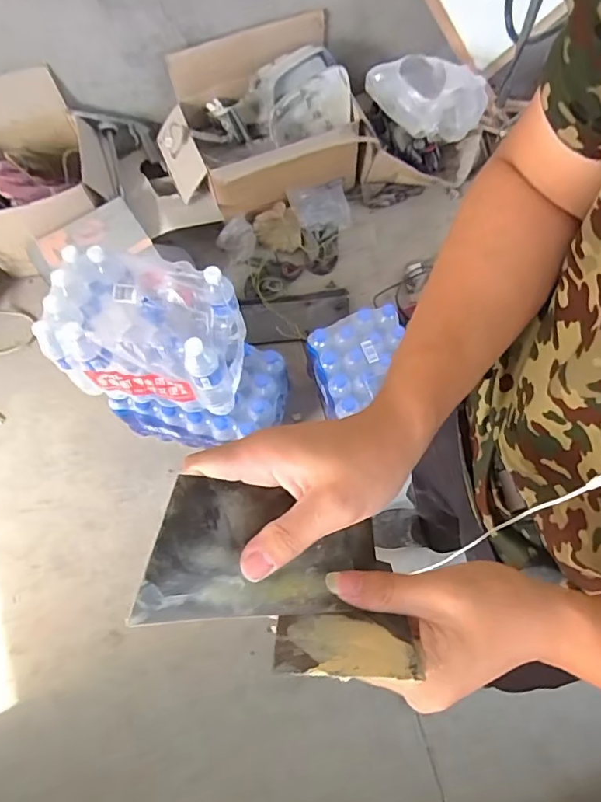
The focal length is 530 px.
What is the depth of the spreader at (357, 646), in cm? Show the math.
Endpoints: (273, 647), (420, 646)
True size ~ 7.7 cm
Size in pixels = sqrt((420 - 273)**2 + (647 - 646)**2) = 147 px
Distance from the camera = focal length * true size / size in pixels = 530 * 7.7 / 147 = 27.8 cm
